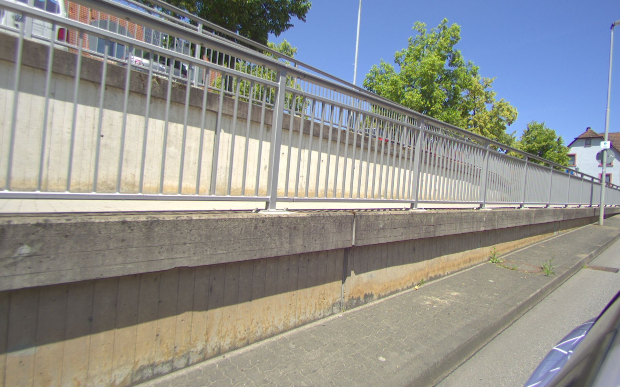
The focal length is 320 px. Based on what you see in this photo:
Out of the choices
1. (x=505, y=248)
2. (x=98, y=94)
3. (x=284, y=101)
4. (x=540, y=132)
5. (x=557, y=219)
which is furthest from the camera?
(x=540, y=132)

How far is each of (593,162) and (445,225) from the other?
5624 centimetres

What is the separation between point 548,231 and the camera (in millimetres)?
8763

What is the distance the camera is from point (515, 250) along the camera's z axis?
22.7 feet

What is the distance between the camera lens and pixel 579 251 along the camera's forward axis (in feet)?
23.6

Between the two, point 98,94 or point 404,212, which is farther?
point 98,94

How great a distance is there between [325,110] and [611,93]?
16169mm

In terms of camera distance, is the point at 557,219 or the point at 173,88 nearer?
the point at 173,88

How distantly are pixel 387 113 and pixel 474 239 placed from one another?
3201 millimetres

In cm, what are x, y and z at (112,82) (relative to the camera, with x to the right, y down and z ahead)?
(-124, -67, 205)

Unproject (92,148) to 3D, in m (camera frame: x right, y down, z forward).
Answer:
(-3.39, -0.63, 5.09)

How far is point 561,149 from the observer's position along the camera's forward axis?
34.1 meters

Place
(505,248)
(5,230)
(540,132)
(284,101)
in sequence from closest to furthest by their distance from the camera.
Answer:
(5,230)
(284,101)
(505,248)
(540,132)

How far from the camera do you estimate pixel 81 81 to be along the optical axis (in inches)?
76.4

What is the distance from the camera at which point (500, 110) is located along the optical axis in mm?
25786

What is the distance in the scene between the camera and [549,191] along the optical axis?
29.8ft

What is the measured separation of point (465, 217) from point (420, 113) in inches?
73.7

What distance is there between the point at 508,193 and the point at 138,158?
737 centimetres

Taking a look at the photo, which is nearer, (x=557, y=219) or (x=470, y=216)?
(x=470, y=216)

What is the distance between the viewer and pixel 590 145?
45.7 m

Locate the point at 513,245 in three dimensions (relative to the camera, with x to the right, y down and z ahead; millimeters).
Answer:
(4437, 1157, 6857)

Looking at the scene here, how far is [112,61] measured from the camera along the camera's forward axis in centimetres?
202

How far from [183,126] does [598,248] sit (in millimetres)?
9764
